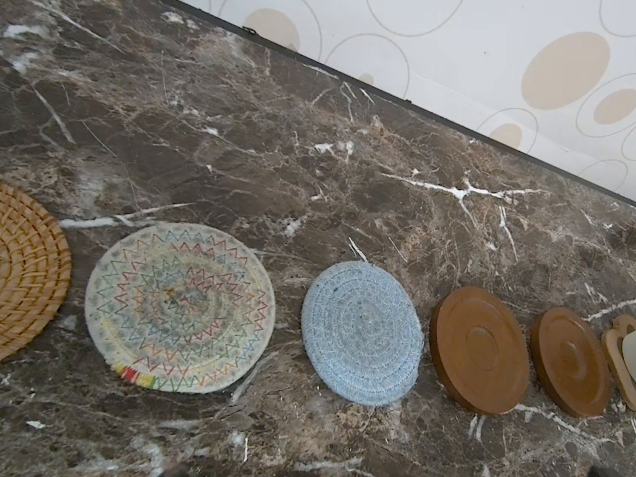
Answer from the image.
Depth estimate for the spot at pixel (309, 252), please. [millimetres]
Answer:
About 322 mm.
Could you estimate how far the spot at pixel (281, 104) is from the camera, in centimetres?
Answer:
That's 38 cm.
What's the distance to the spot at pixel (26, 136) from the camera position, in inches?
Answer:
The spot at pixel (26, 136) sits about 11 in away.
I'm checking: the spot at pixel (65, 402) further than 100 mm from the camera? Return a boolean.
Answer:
True
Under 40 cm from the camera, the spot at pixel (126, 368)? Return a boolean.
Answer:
True
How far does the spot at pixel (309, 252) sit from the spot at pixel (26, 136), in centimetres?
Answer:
Estimated: 19 cm.
